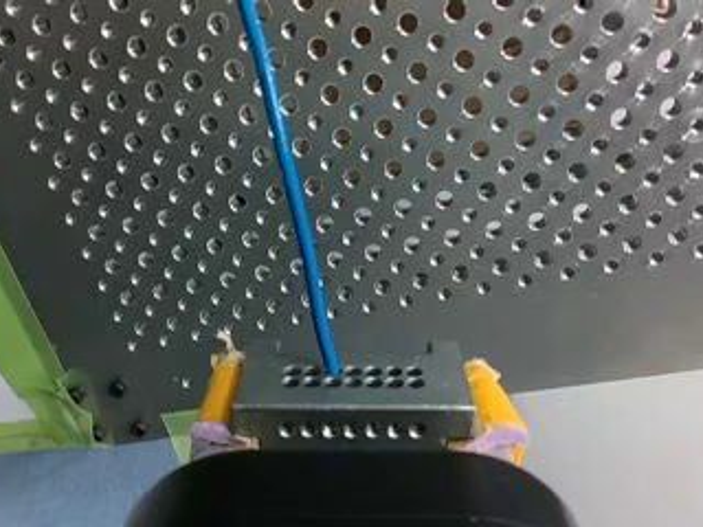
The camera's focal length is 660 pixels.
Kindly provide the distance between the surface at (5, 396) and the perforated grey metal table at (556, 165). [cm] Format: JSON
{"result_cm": 33.9}
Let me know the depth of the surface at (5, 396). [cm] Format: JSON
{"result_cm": 39.7}
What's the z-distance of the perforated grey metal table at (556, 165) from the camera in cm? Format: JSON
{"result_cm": 29.1}
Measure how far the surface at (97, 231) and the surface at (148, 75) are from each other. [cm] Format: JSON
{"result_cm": 8.9}
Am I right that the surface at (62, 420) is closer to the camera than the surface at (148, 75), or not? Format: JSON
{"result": false}
